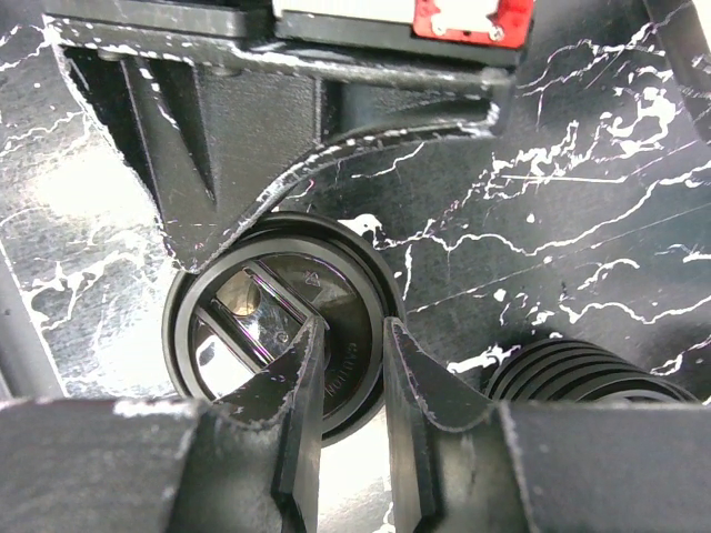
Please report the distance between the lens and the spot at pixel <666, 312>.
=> about 269 millimeters
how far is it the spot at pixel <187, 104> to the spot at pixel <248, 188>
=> about 25 millimeters
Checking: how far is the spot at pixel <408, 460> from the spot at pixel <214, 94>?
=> about 91 millimeters
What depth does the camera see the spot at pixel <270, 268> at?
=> about 148 millimeters
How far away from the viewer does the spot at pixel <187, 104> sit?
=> about 106 millimeters
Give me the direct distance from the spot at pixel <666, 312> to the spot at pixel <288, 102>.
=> about 277 millimeters
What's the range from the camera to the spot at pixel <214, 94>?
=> about 104 millimeters
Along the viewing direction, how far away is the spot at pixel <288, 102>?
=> about 96 millimeters
